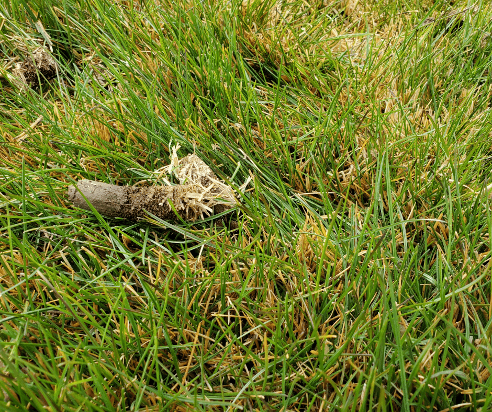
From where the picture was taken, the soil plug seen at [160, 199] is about 231 millimetres away.
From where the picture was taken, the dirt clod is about 293 millimetres away.
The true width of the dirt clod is 18 millimetres.
